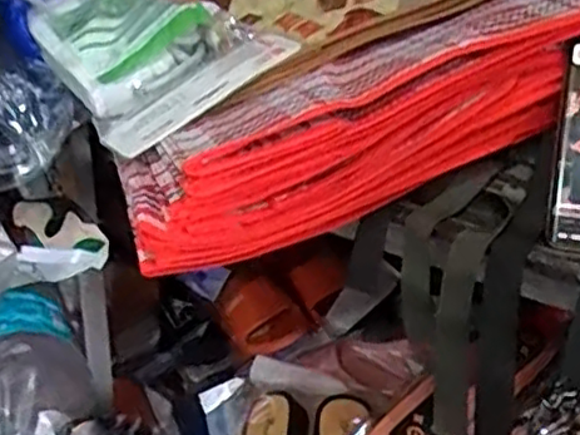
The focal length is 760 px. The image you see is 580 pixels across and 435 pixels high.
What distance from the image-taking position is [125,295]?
1.249 metres

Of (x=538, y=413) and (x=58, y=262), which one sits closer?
(x=538, y=413)

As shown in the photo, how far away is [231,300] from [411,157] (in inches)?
26.19

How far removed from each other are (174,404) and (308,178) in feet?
2.362

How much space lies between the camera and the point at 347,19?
0.601 m

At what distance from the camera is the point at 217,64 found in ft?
1.964

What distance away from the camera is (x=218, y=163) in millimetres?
464

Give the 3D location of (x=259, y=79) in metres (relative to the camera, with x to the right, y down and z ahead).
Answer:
(-0.022, -0.102, 0.565)

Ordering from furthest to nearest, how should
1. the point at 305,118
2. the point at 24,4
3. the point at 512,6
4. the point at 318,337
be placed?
the point at 318,337 → the point at 24,4 → the point at 512,6 → the point at 305,118

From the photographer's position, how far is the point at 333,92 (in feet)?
1.670

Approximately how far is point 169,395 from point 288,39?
70.7 cm

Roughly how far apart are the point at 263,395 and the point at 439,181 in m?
0.369

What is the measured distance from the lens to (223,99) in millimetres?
562

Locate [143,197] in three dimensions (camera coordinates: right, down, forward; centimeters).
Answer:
(-10.0, -1.4, 53.0)

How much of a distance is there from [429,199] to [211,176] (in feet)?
0.563

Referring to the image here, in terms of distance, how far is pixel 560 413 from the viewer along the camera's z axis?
0.643 metres

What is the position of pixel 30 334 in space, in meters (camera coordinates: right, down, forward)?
(-0.275, 0.124, 0.826)

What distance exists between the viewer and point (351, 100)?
18.98 inches

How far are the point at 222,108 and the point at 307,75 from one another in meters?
0.067

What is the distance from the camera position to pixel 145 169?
1.784 ft

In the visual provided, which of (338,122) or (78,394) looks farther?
(78,394)

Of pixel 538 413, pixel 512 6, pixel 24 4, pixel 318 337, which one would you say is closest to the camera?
pixel 512 6
